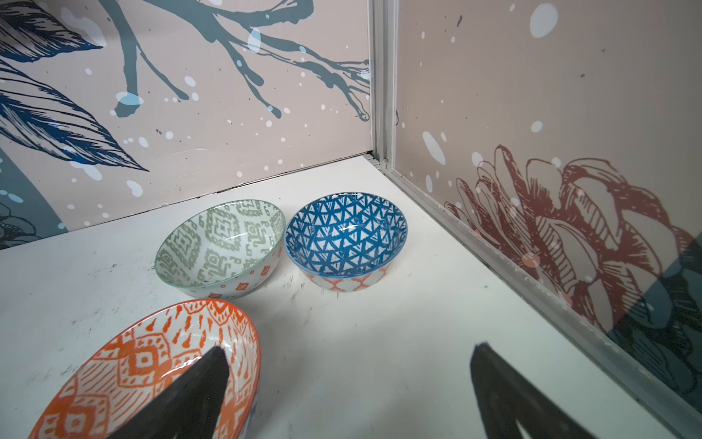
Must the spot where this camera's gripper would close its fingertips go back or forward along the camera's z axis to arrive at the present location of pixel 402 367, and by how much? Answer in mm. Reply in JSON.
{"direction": "forward", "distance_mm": 97}

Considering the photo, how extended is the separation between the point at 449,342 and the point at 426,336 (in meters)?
0.018

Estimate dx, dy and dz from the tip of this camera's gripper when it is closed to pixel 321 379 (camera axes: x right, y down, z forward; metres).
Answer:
(-0.021, 0.067, 0.095)

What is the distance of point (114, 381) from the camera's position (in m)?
0.163

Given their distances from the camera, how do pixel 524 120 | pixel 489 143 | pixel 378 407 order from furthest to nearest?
1. pixel 489 143
2. pixel 524 120
3. pixel 378 407

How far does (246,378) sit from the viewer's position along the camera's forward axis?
0.174 meters

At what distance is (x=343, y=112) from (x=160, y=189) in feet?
1.173

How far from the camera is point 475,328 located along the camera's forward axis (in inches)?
8.25

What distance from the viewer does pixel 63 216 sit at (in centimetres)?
39.5

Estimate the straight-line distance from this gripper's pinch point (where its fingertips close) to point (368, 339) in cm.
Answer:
12.7

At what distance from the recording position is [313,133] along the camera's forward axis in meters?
0.486

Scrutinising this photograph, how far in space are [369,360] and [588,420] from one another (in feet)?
0.473

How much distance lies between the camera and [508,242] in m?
0.316

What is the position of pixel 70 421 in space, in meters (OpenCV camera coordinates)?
(-0.160, 0.110, 0.141)

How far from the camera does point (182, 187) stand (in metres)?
0.444

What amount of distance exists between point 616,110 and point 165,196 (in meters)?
0.591

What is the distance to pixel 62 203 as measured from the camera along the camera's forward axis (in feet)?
1.275

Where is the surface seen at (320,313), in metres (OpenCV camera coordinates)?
(-0.027, 0.086, 0.232)

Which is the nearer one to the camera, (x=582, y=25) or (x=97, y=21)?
(x=582, y=25)

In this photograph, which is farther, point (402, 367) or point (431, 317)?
point (431, 317)

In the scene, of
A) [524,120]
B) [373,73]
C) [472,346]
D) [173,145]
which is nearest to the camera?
[472,346]

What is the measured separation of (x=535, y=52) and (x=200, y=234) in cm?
37.5

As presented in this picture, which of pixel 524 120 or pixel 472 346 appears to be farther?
pixel 524 120

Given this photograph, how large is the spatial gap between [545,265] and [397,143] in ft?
1.057

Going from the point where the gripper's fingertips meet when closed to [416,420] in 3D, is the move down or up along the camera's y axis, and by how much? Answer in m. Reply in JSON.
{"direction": "down", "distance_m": 0.078}

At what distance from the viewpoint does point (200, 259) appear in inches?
10.51

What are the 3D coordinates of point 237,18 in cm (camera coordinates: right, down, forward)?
(-16.6, -27.4, 36.4)
